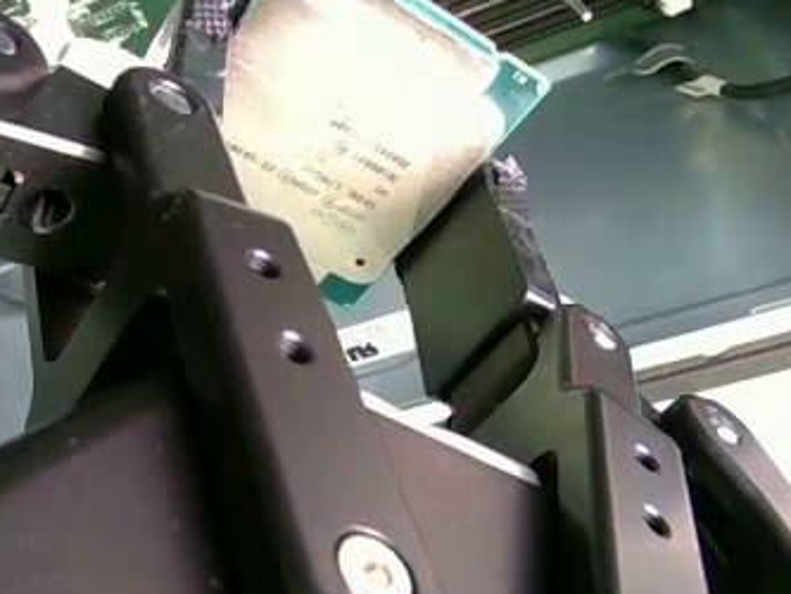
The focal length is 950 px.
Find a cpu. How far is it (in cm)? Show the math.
Position in the image: (352, 110)
Edge pixels: (230, 48), (451, 196)
Size in pixels = √((451 - 230)² + (196 - 48)²) = 266 px
Real size ≈ 4.3 cm
Depth = focal length × real size / size in pixels = 950 × 4.3 / 266 = 15.4 cm
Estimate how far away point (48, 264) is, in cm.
12.1
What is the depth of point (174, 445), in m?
0.080
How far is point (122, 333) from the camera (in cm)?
10.0
